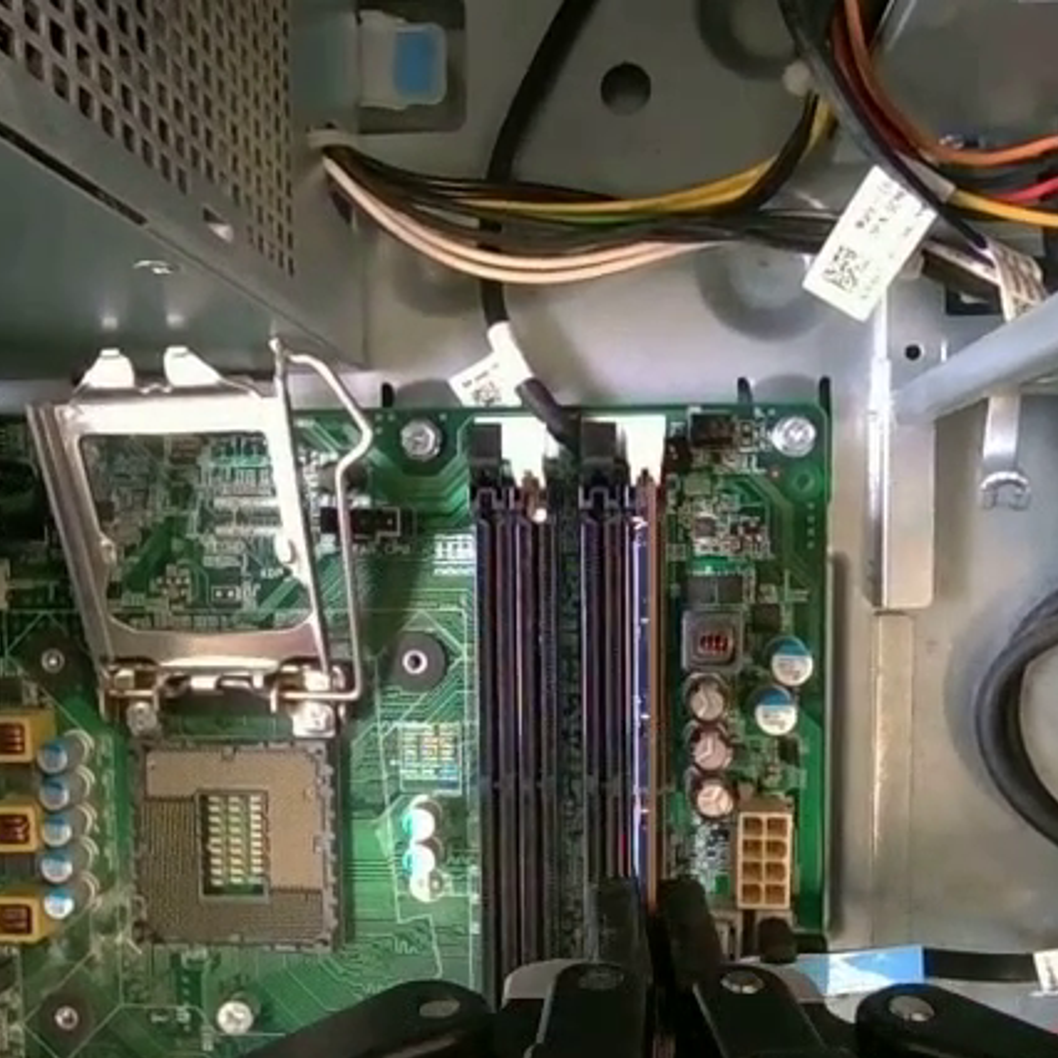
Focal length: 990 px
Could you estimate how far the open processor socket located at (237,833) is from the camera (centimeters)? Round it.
It's roughly 20 centimeters from the lens.
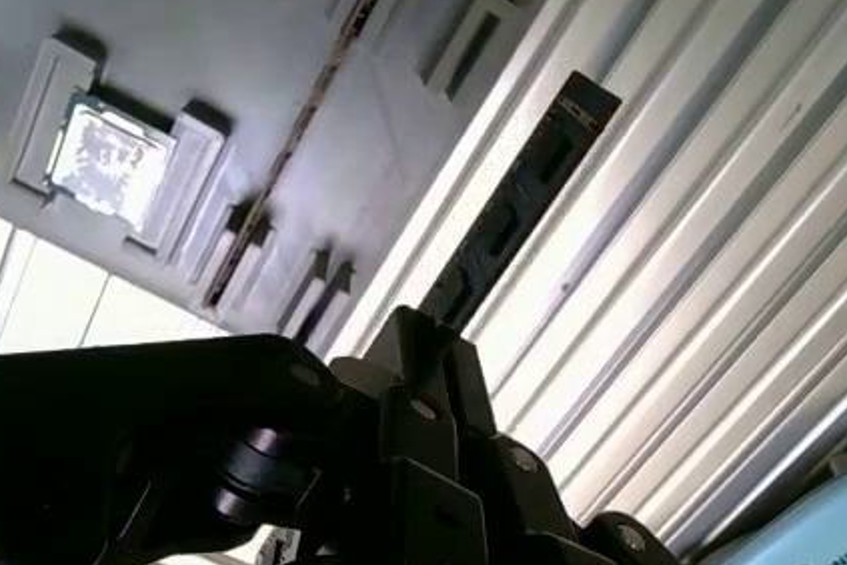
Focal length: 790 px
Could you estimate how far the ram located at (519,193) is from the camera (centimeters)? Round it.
It's roughly 14 centimeters from the lens.
